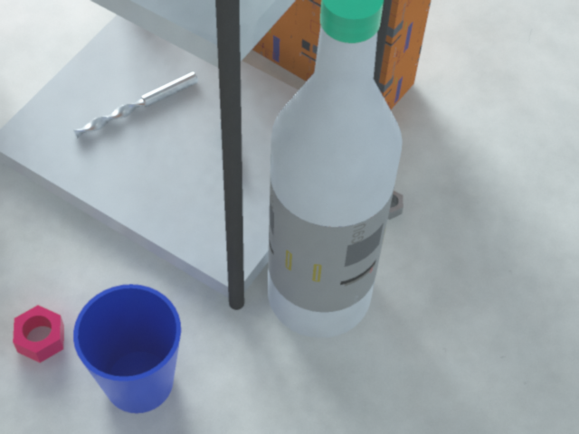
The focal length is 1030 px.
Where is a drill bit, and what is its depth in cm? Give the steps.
Pixel: (141, 102)
Edge pixels: (75, 134), (196, 76)
Size in pixels = √((196 − 75)² + (134 − 76)²) = 134 px
Real size ≈ 10.7 cm
Depth = focal length × real size / size in pixels = 1030 × 10.7 / 134 = 82.2 cm
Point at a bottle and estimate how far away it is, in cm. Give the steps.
Pixel: (332, 180)
Edge pixels: (271, 166), (396, 170)
Size in pixels = √((396 − 271)² + (170 − 166)²) = 125 px
Real size ≈ 7.3 cm
Depth = focal length × real size / size in pixels = 1030 × 7.3 / 125 = 60.2 cm
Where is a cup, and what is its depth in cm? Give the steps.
Pixel: (129, 344)
Edge pixels: (74, 339), (176, 355)
Size in pixels = √((176 − 74)² + (355 − 339)²) = 103 px
Real size ≈ 6.5 cm
Depth = focal length × real size / size in pixels = 1030 × 6.5 / 103 = 65.0 cm
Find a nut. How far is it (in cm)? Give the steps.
Pixel: (33, 322)
Edge pixels: (15, 346), (62, 320)
Size in pixels = √((62 − 15)² + (346 − 320)²) = 54 px
Real size ≈ 3.6 cm
Depth = focal length × real size / size in pixels = 1030 × 3.6 / 54 = 68.7 cm
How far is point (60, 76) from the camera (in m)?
0.833
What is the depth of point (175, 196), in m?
0.774
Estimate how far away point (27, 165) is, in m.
0.785
